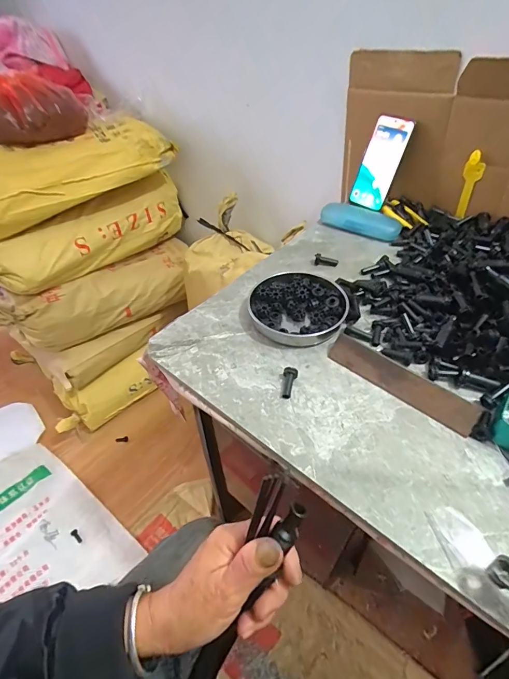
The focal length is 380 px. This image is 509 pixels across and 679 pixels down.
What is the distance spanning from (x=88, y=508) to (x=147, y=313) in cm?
63.1

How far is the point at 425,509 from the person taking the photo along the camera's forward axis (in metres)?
0.37

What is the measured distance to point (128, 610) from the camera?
11.40 inches

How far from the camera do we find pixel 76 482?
1.23 metres

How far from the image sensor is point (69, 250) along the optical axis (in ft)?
3.33

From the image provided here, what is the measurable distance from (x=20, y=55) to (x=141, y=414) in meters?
1.12

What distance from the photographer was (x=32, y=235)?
37.77 inches

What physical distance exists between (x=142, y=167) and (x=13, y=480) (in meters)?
1.03

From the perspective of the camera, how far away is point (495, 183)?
0.68 m

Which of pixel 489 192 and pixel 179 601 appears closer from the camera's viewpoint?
pixel 179 601

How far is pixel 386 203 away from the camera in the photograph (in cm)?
77.1

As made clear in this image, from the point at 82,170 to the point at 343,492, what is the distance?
0.95 meters

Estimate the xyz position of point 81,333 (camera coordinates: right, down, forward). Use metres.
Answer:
(-0.516, -0.018, 1.138)

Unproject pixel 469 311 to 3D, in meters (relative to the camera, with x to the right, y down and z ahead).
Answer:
(0.287, -0.037, 0.510)

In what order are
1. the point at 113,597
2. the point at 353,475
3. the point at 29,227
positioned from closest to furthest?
1. the point at 113,597
2. the point at 353,475
3. the point at 29,227

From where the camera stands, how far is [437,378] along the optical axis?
47.1cm

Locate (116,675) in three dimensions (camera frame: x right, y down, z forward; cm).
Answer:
(-9.9, 24.2, 27.5)

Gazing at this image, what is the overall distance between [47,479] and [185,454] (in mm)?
438

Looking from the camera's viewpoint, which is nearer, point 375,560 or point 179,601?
point 179,601

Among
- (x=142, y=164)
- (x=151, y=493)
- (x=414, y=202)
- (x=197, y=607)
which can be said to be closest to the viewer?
(x=197, y=607)

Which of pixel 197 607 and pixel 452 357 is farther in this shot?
pixel 452 357

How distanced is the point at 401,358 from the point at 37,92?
1060mm

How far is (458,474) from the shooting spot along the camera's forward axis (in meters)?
0.39
